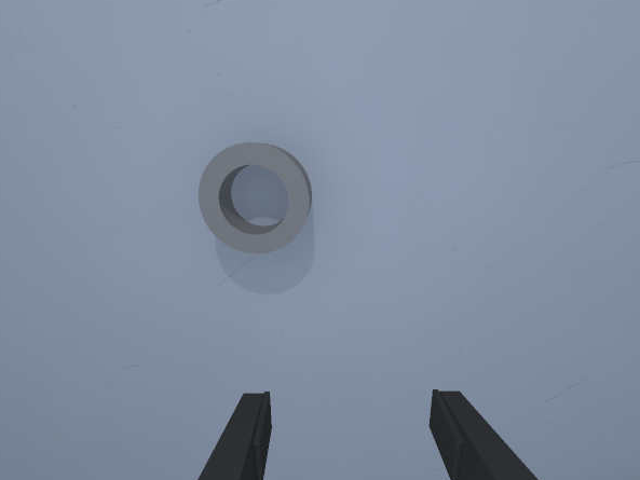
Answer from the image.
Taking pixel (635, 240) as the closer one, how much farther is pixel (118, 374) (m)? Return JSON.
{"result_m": 0.033}
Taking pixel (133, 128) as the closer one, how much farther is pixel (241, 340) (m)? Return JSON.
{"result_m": 0.028}
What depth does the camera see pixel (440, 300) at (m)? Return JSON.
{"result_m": 0.182}
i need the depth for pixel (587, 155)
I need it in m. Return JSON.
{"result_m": 0.160}
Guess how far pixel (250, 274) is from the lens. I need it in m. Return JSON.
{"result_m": 0.182}
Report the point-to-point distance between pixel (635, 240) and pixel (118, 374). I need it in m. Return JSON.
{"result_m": 0.295}
